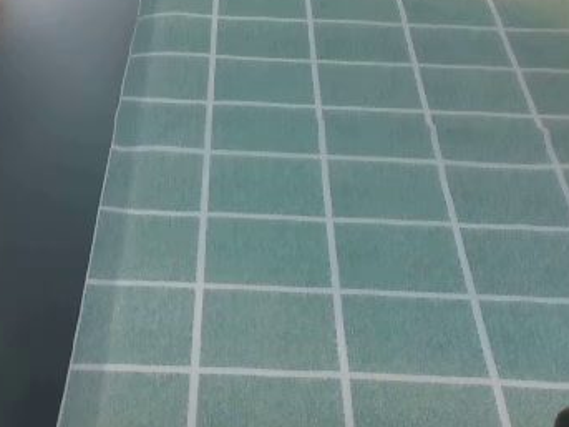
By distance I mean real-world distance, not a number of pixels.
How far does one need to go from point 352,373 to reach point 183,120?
0.15m

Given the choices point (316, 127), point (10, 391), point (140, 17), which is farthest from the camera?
point (10, 391)

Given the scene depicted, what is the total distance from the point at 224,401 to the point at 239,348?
0.02 m

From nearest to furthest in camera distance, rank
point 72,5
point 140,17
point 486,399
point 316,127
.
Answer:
point 486,399 < point 316,127 < point 140,17 < point 72,5

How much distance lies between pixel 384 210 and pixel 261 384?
10.2cm

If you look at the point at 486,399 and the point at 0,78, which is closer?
the point at 486,399

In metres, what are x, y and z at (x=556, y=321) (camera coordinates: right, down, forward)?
(0.092, 0.037, 0.345)

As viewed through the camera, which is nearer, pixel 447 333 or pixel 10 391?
pixel 447 333

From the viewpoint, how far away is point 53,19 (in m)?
0.57

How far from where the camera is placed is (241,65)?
46.0 centimetres

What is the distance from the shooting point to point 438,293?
352 mm

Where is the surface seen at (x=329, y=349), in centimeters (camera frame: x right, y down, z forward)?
(1.5, 4.4, 32.6)

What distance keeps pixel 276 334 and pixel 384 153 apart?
11.5 cm

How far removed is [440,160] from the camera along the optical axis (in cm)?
41.3

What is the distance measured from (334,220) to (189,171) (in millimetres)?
62

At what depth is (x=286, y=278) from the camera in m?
0.35

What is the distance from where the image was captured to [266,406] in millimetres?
306

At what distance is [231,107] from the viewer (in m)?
0.43

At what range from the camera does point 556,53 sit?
0.48 m

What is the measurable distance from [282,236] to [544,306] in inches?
3.73

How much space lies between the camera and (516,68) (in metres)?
0.47

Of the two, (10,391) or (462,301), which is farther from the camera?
(10,391)

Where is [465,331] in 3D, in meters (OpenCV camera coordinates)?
(0.060, 0.039, 0.337)
